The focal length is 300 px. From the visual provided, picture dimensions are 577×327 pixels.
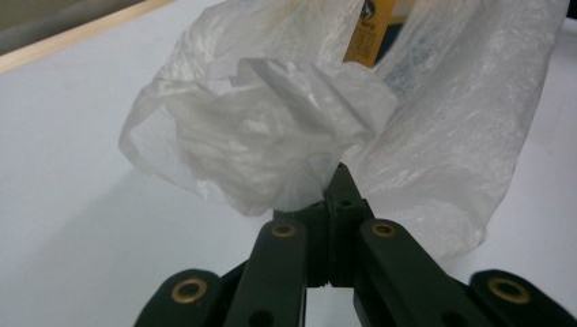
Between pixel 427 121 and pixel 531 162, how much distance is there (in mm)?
185

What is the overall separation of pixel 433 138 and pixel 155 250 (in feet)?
0.571

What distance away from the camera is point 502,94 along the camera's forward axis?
0.134 meters

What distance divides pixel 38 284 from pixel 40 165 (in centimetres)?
9.4

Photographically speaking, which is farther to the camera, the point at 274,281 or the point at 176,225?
the point at 176,225

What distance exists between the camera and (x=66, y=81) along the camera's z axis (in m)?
0.282

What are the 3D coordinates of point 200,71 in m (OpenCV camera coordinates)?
(-0.039, -0.041, 0.132)

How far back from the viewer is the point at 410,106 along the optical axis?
138mm

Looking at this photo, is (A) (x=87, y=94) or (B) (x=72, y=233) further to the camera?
(A) (x=87, y=94)

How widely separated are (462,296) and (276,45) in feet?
0.392

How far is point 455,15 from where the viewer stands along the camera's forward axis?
0.434 feet

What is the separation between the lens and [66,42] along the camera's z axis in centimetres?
35.2

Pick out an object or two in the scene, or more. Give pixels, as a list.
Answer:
- crumpled film (272,136)

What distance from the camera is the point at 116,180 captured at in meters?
0.216

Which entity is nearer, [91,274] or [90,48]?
[91,274]

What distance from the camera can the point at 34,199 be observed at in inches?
7.90

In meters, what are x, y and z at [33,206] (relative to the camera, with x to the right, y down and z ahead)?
(-0.172, 0.029, 0.197)

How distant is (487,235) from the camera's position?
204 mm
